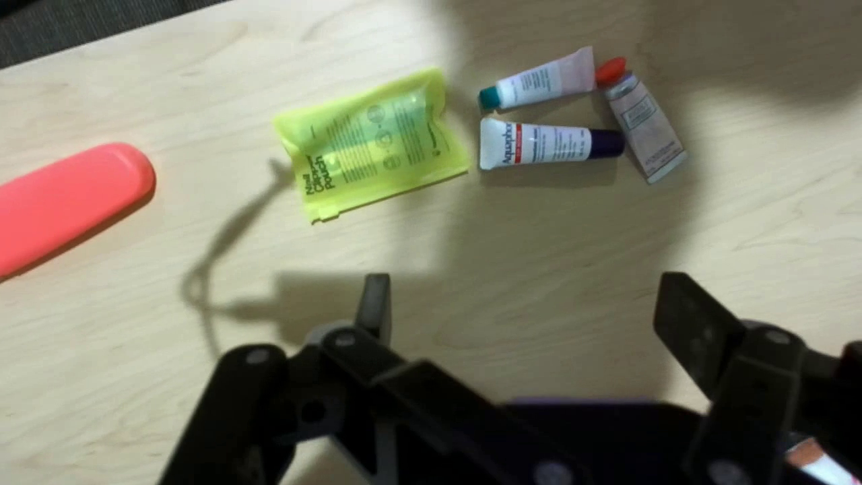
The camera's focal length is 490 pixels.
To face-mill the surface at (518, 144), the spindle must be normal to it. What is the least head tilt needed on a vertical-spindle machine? 10 degrees
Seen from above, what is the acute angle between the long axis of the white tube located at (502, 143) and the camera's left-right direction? 0 degrees
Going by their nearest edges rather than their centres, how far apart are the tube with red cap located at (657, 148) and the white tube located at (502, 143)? 1.9 cm
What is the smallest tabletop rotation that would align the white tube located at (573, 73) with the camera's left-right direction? 20 degrees
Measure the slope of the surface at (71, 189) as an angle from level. 13 degrees
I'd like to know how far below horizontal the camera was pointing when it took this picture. 73 degrees
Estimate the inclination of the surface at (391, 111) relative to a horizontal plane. 17 degrees
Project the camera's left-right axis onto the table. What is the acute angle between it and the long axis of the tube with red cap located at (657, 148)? 54 degrees
